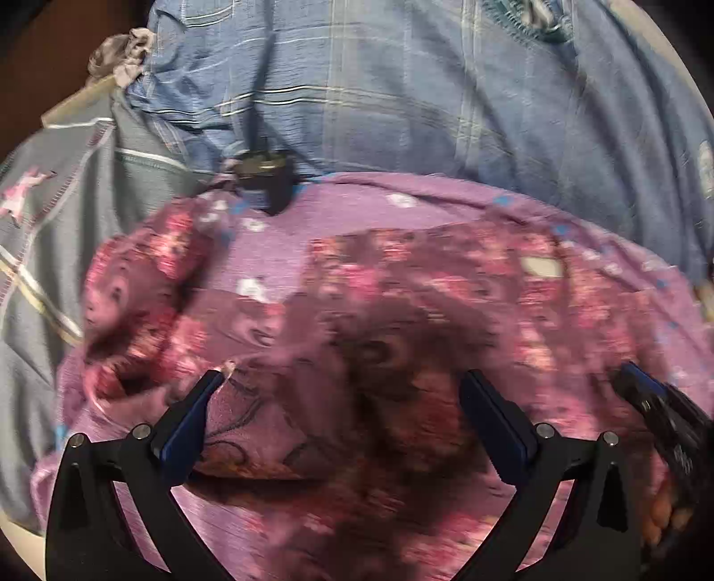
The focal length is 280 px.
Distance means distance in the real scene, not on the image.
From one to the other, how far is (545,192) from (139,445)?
15.28 inches

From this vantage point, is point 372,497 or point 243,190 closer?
point 372,497

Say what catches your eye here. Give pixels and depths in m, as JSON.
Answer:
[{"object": "blue plaid cloth", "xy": [401, 90], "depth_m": 0.219}]

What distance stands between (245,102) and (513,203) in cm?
31.0

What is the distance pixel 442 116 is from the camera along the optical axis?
227 mm

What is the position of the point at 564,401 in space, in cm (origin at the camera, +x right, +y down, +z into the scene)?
(13.4, 6.6, 11.5)

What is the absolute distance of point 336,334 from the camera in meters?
0.150

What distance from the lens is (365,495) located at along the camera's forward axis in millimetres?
110

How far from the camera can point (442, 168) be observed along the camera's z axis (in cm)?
26.0

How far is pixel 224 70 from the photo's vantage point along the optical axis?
21.3 cm

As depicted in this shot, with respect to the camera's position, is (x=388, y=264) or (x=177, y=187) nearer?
(x=388, y=264)

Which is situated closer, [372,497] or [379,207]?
[372,497]

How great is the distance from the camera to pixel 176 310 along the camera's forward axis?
6.59 inches

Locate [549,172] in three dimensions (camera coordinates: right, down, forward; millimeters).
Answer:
(240, -139, 230)

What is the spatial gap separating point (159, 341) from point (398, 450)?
0.533 feet

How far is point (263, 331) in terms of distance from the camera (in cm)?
16.6

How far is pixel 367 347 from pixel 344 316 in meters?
0.023

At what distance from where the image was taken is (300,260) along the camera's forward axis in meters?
0.206
